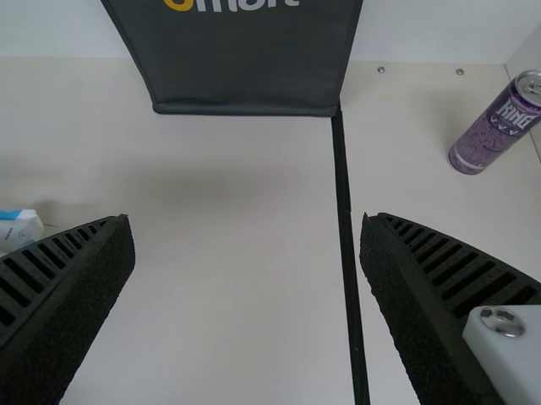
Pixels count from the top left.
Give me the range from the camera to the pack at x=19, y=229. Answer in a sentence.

The z-distance from the camera to the pack at x=19, y=229 is 390 millimetres.

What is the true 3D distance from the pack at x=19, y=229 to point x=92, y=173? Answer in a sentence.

The 3D distance between the pack at x=19, y=229 and point x=92, y=173 comes to 132 millimetres.

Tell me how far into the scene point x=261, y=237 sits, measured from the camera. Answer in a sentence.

From the look of it, point x=261, y=237 is 456 millimetres from the camera.

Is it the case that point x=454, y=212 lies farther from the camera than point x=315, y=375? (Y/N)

Y

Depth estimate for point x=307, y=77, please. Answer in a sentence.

The distance from the camera to point x=307, y=77 comes out to 472 millimetres.

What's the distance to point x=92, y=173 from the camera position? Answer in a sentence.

Point x=92, y=173 is at a depth of 493 millimetres.

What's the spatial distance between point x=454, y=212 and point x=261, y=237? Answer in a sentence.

Measured point to point, point x=454, y=212 and point x=261, y=237 are 280 millimetres apart.

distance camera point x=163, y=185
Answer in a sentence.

The estimated depth of point x=163, y=185 from the camera is 487 millimetres.

